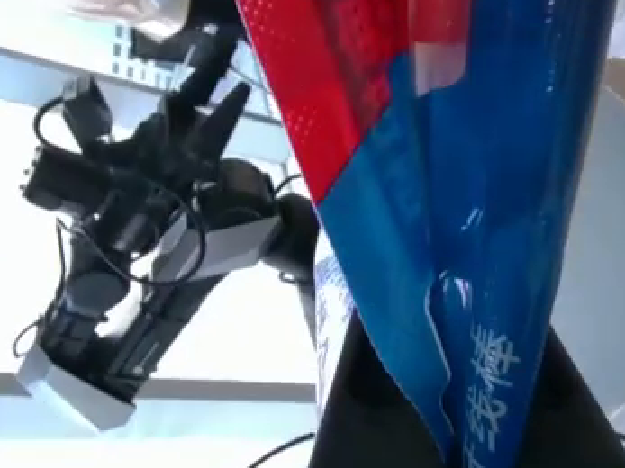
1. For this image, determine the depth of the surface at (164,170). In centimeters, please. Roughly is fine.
About 56 cm from the camera.
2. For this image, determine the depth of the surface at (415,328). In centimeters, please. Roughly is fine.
About 7 cm from the camera.
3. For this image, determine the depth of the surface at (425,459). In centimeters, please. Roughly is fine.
About 7 cm from the camera.
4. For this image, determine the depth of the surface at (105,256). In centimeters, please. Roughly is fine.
About 55 cm from the camera.
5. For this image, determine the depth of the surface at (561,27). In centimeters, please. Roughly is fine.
About 5 cm from the camera.
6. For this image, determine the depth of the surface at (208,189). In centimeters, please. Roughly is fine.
About 58 cm from the camera.
